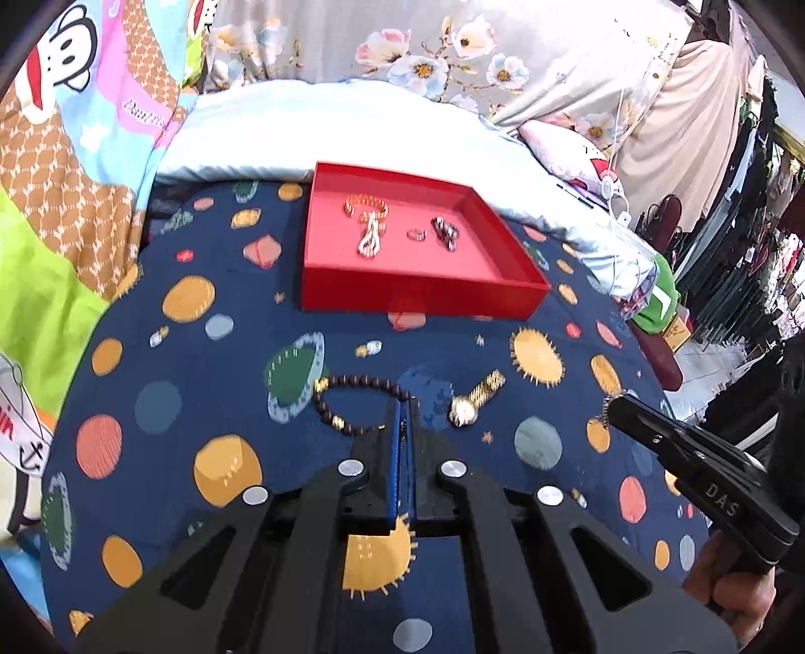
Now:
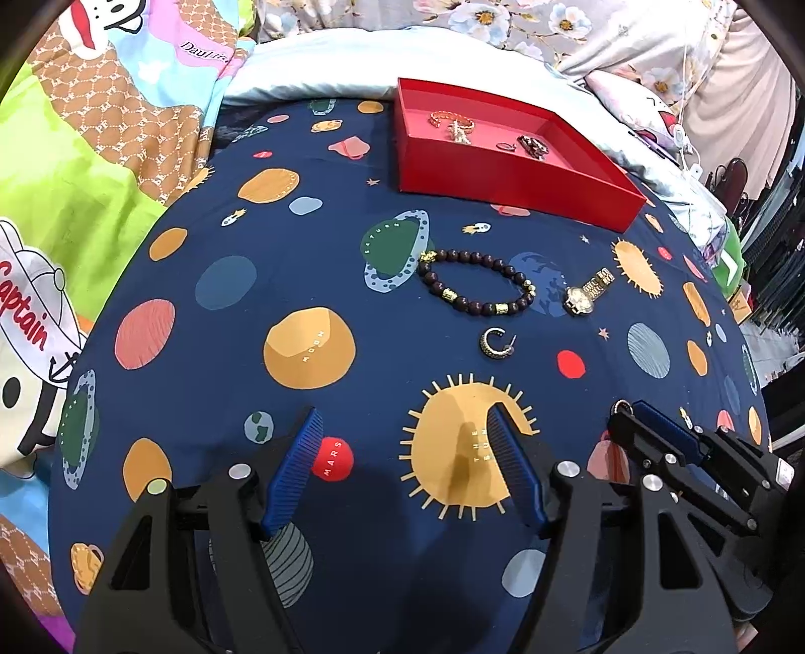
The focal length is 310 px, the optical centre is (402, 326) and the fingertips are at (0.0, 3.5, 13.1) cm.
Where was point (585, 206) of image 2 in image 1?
[485, 302]
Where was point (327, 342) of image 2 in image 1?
[241, 468]
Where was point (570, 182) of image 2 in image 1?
[465, 288]
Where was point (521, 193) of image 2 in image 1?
[416, 304]
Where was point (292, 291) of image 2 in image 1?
[210, 420]
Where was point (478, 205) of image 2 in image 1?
[375, 317]
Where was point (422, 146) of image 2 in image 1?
[318, 273]
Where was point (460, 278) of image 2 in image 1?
[349, 404]
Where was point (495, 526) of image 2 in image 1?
[382, 604]
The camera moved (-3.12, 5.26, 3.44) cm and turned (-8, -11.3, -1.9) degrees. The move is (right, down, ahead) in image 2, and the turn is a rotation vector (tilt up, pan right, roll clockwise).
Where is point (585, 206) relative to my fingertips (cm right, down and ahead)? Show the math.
Same point in image 1: (485, 302)
Lens distortion: too large to triangulate
Depth ~ 23.0 cm
Right of the camera ~ 16.6 cm
Down from the camera ~ -10.9 cm
Offset = (right, down, depth) - fingertips = (16.6, -10.9, 23.0) - (0.0, 3.5, 13.1) = (16.6, -14.4, 9.9) cm
If I closed now, would that point be between the fingertips? no
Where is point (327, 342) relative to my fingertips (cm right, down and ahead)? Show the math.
Same point in image 1: (241, 468)
Lens distortion: too large to triangulate
Depth ~ 15.1 cm
Right of the camera = (x - centre x) * depth / focal length = (327 - 402) * 15.1 / 310 = -3.7 cm
Down from the camera = (y - centre y) * depth / focal length = (342 - 326) * 15.1 / 310 = 0.8 cm
Offset = (right, down, depth) - fingertips = (-3.7, 0.8, 15.1) - (0.0, 3.5, 13.1) = (-3.7, -2.7, 2.0) cm
If I closed now, would that point be between the fingertips? no
